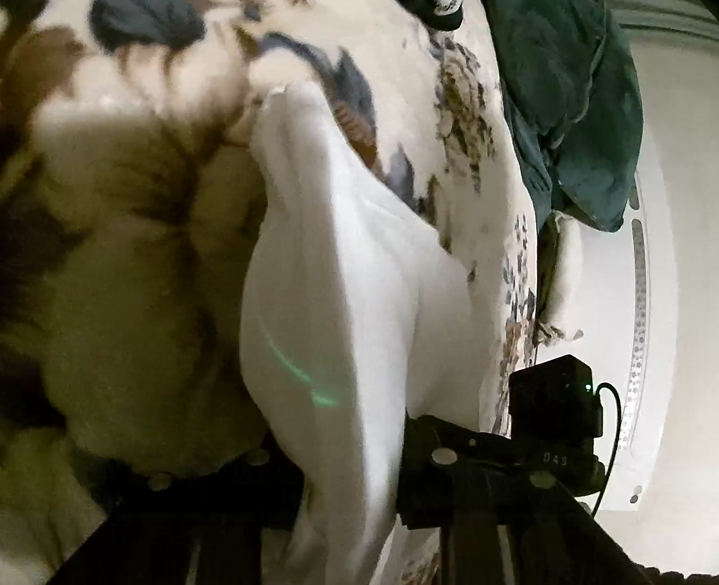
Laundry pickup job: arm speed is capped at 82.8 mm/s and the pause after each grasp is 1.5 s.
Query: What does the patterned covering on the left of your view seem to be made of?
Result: Soft, plush fabric
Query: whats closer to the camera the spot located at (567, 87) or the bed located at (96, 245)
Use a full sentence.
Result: Of the spot located at (567, 87) and the bed located at (96, 245), the shallower in depth is the bed.
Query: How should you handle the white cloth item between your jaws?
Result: Grip it gently but firmly and lift it slowly so it doesn't slip or snag.
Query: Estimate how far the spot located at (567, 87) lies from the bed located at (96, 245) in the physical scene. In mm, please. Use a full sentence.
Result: From the bed located at (96, 245) to the spot located at (567, 87) it is 701 millimetres.
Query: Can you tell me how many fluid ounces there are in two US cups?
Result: 16 fluid ounces
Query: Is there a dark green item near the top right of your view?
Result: Yes, there is.
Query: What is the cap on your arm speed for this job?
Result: Your arm speed is capped at 82.8 mm/s.
